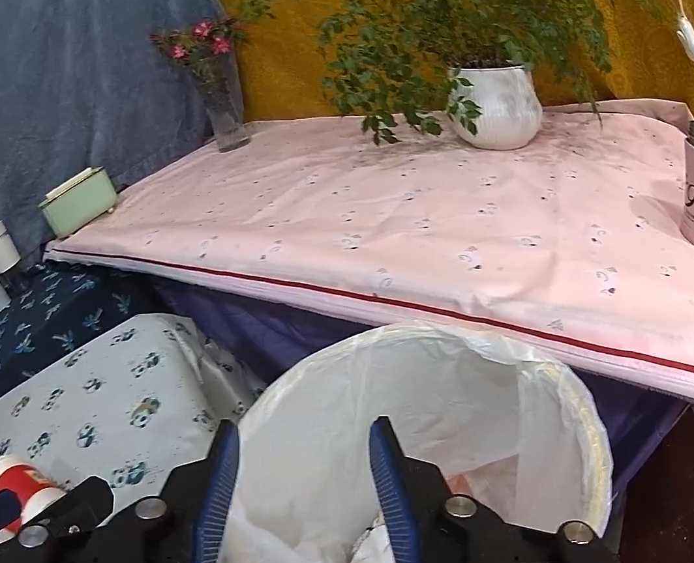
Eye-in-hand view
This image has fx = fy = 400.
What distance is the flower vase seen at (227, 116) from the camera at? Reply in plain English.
Approximately 41.0 inches.
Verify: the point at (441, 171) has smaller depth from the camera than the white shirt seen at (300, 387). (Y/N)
I can't answer that: there isn't a white shirt in the photo.
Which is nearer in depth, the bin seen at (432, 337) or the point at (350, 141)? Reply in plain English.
The bin seen at (432, 337) is in front.
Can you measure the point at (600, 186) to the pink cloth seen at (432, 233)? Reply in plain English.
I'd say 10.2 inches.
